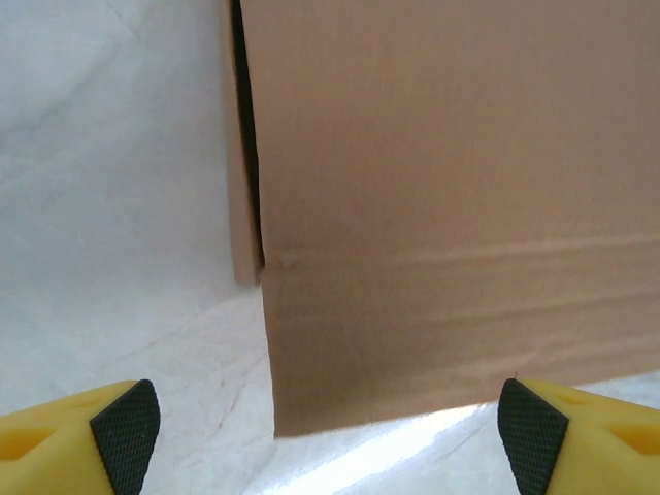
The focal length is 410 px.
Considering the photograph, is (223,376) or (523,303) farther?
(523,303)

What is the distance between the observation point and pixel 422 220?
0.620ft

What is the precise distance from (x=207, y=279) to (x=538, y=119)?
186 millimetres

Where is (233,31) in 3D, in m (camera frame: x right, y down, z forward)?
(-0.043, -0.103, 0.190)

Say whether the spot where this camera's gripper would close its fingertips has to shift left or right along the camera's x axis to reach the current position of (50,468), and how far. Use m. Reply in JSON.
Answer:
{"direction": "left", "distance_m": 0.041}

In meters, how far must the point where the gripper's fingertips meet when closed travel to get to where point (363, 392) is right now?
0.091

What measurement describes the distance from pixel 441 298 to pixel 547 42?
15.1 centimetres

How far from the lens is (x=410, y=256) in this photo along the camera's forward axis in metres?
0.186

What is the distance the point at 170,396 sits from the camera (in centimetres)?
17.4

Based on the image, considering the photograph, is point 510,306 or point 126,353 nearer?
point 126,353

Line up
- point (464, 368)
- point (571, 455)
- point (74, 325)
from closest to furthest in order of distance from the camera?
point (571, 455)
point (74, 325)
point (464, 368)

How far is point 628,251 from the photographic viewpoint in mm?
221

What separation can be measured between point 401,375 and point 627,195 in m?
0.164

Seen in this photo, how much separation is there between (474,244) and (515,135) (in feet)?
0.204

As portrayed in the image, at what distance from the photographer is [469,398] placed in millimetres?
192

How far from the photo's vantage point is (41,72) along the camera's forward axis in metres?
0.171

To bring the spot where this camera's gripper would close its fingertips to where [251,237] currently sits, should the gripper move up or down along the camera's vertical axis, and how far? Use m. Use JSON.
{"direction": "up", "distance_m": 0.040}

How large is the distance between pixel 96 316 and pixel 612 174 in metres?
0.269

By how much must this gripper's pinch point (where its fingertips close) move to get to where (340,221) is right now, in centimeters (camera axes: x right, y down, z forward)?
(0.7, -4.7, 8.6)

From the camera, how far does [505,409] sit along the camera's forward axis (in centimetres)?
9.0

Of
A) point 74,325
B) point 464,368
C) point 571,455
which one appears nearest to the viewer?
point 571,455

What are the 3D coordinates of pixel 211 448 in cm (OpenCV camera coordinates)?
(-4.9, 8.7, 17.6)

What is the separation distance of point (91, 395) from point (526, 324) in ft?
0.630

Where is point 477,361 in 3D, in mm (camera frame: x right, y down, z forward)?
(74, 54, 194)

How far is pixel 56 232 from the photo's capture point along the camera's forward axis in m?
0.168

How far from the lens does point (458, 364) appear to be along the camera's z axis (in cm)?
19.1
